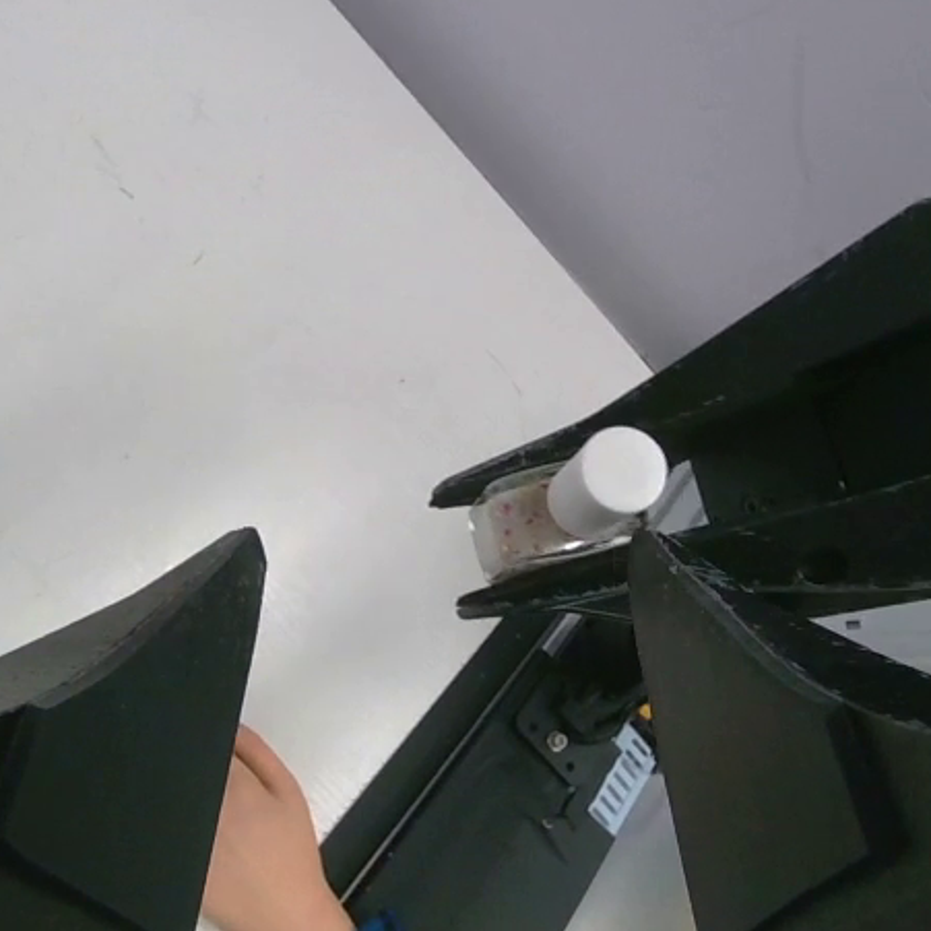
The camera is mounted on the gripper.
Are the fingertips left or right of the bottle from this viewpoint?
left
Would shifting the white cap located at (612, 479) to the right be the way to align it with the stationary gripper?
No
